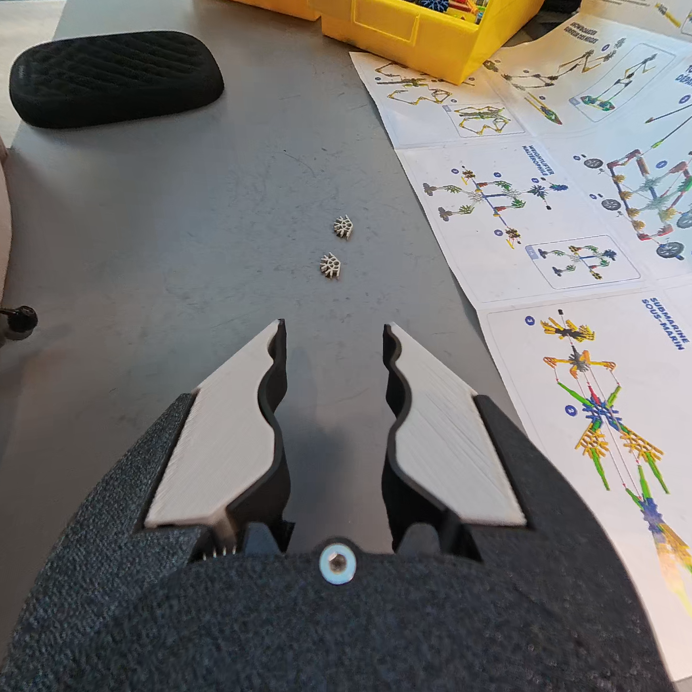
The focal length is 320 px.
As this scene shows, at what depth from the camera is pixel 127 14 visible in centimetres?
40.2

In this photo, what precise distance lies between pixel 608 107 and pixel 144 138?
0.44m

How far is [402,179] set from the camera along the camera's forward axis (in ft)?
0.92

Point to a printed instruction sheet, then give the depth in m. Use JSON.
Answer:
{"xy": [533, 267], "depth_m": 0.240}

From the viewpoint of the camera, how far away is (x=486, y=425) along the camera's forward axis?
0.276 ft

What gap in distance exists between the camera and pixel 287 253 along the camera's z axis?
0.756 ft

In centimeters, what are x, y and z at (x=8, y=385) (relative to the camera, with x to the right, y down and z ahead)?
(-18.6, 2.2, 16.9)

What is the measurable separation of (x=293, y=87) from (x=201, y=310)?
0.28 metres

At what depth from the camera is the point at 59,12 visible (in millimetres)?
1927

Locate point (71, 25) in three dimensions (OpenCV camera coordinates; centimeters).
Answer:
(-31.9, -36.8, 37.6)

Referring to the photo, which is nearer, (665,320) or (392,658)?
(392,658)

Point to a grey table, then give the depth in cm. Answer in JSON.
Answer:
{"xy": [203, 226], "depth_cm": 23.8}

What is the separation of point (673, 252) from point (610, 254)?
0.05m

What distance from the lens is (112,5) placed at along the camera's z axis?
0.41 metres

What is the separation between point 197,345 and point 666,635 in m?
0.26

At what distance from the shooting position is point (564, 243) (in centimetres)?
25.5

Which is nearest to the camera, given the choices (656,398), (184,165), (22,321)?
(22,321)

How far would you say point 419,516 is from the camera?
2.66 inches

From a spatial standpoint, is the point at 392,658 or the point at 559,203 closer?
the point at 392,658
